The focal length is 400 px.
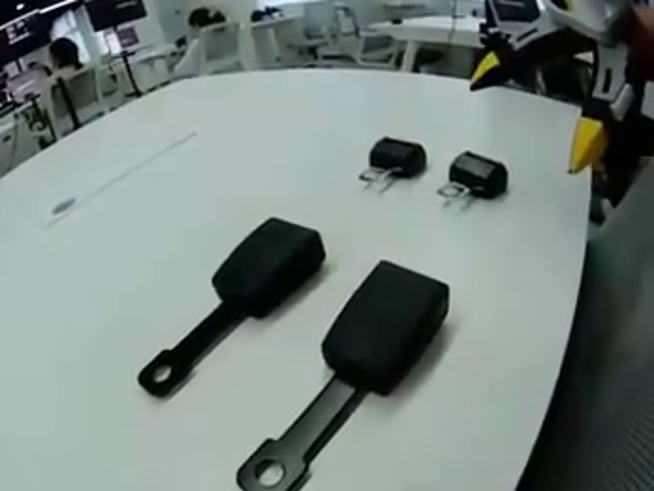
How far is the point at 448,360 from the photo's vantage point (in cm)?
22.1

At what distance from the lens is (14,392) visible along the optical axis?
21.5cm

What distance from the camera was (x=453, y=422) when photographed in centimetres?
18.9

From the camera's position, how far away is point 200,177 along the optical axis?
1.451 feet

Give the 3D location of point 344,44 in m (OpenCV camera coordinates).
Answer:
(0.225, -1.723, 3.118)

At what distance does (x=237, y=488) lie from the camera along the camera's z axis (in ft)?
0.546

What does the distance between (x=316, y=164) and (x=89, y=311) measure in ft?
0.905

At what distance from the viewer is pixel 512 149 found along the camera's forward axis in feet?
1.460

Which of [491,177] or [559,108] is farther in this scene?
[559,108]

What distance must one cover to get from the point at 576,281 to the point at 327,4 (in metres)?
3.785

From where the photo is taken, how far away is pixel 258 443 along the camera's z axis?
0.612 feet

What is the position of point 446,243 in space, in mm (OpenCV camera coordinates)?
(94, -4, 306)

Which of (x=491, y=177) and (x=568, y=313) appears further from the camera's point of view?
(x=491, y=177)

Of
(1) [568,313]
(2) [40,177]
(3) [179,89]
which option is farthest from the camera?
(3) [179,89]

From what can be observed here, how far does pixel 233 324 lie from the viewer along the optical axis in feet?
0.837

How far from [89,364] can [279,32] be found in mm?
3638

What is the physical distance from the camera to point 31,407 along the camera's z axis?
205 millimetres

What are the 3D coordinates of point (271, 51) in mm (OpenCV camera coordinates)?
(-397, -1704, 3176)

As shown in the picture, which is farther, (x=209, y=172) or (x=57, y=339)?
(x=209, y=172)

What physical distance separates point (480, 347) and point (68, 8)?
17.329 ft

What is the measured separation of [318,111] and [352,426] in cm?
49.3

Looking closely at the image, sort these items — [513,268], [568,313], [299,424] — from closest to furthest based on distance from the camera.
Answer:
1. [299,424]
2. [568,313]
3. [513,268]

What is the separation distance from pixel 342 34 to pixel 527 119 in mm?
3057
